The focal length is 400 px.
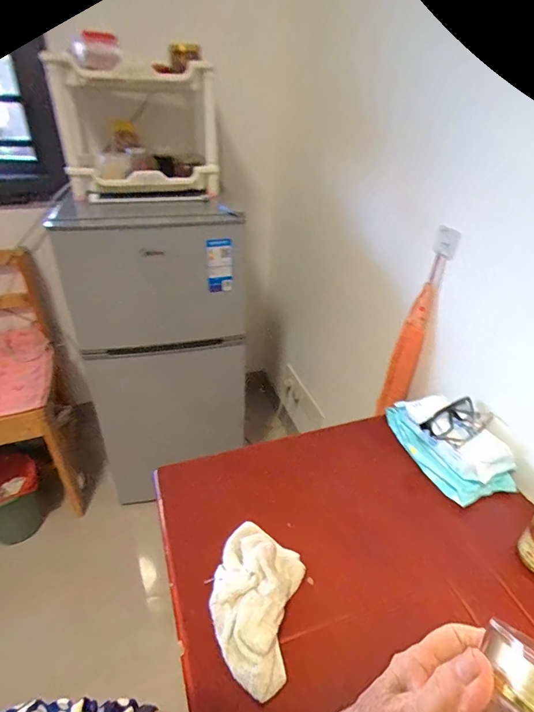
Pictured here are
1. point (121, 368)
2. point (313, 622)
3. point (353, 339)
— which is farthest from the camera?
point (353, 339)

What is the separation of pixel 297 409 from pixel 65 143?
120.9 cm

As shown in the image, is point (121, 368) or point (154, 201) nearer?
point (154, 201)

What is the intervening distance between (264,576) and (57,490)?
1.179 m

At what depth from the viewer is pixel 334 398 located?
8.204 ft

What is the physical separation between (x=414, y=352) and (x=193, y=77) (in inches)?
36.22

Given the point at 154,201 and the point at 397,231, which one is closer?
the point at 154,201

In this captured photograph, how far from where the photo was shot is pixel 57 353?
4.896 ft

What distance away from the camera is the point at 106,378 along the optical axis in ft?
5.263

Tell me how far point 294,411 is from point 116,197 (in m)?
1.032

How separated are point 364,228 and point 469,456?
1.645 m

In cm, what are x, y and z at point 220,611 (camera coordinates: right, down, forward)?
(-5.7, 31.1, 49.4)

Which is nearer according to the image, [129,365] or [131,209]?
[131,209]

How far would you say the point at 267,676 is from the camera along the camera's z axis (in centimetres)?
44.9

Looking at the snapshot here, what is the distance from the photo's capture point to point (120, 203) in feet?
3.774

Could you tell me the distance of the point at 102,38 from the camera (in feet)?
3.317

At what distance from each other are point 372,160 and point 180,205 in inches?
45.28

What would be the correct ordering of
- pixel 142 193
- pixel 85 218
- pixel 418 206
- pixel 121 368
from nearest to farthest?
pixel 85 218 < pixel 142 193 < pixel 121 368 < pixel 418 206

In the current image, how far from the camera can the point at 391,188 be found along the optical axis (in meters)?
1.993

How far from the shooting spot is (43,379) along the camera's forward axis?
1.275 meters

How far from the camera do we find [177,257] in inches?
52.52

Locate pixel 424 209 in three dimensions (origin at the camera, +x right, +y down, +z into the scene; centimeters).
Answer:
(78.7, -73.5, 202.6)

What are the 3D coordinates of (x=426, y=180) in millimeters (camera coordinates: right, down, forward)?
(779, -855, 1978)
